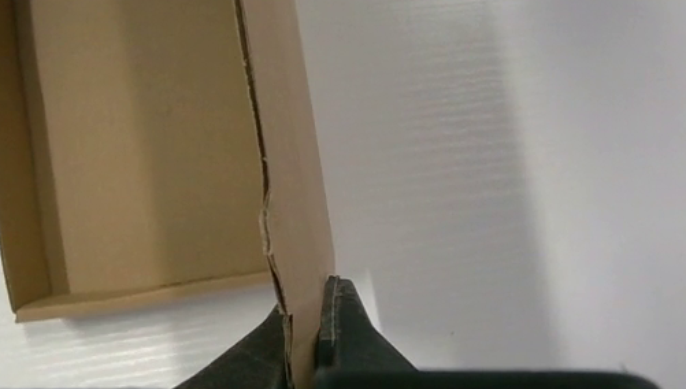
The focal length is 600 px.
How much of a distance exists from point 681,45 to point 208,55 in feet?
0.72

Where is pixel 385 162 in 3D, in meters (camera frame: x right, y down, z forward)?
(0.019, -0.015, 0.273)

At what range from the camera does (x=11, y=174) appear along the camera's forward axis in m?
0.26

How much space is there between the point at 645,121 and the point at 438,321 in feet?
0.44

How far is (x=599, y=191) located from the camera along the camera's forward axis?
271 millimetres

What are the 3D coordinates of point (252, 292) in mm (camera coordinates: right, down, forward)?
(-41, 44, 268)

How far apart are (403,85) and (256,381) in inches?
8.33

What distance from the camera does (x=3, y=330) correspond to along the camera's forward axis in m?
0.27

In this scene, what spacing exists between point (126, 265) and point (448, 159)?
0.15 meters

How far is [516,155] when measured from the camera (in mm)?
273

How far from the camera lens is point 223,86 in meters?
0.28

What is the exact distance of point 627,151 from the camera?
0.27 meters

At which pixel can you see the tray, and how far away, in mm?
(141,111), 275 mm

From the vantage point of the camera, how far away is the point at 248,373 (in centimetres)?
8.6

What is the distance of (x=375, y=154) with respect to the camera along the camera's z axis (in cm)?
27.3
